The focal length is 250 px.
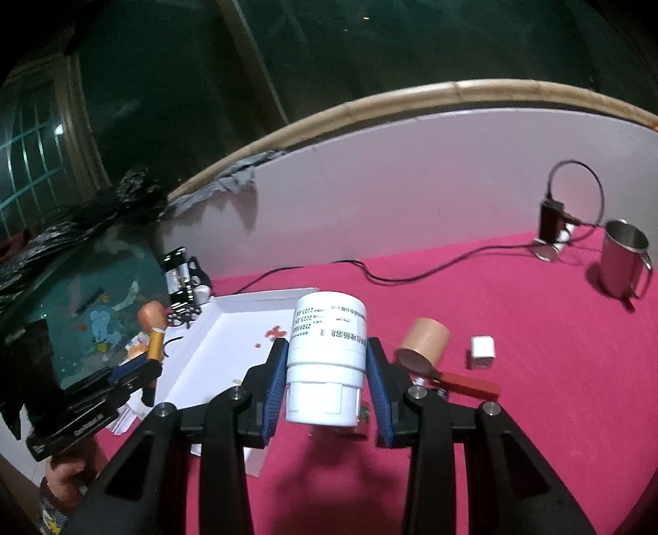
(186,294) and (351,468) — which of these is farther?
(186,294)

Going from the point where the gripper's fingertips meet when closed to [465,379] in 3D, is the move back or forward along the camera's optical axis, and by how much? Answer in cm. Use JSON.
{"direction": "forward", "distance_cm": 9.2}

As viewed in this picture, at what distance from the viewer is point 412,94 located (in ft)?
1.15

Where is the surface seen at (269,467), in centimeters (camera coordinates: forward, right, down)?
(22.2, -6.4, 21.4)

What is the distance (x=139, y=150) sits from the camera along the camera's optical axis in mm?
598

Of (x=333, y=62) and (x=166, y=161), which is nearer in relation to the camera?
(x=333, y=62)

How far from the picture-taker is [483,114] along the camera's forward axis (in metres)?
0.30

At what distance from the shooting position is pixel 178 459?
53 millimetres

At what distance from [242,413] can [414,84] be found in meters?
0.66

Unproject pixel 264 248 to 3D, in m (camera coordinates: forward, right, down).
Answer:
(0.581, -0.146, -0.070)

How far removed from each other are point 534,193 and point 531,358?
0.33 metres

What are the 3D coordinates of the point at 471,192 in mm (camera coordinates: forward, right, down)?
(391, 268, -157)

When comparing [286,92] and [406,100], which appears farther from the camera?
[286,92]

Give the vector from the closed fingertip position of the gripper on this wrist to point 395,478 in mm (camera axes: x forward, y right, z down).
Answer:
(47, 64, 152)

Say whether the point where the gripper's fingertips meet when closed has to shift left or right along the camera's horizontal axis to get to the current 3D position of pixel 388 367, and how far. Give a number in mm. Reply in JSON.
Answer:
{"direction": "right", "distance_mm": 24}

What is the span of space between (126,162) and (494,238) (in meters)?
1.12

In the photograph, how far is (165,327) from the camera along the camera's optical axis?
54.7 cm

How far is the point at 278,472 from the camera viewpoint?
0.21m

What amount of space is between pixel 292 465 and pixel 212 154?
2.298 ft

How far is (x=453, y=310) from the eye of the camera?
327 millimetres

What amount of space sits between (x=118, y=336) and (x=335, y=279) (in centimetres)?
58.1

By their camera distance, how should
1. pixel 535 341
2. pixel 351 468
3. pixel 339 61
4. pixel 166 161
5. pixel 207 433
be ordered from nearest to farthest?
pixel 207 433 < pixel 351 468 < pixel 535 341 < pixel 339 61 < pixel 166 161

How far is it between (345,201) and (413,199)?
129 mm

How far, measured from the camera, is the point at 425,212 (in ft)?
1.44

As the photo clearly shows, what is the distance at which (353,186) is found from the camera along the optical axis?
0.45 m

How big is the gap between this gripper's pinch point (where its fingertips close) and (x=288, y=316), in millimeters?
324

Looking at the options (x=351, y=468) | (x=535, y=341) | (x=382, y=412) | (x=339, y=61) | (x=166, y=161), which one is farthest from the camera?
(x=166, y=161)
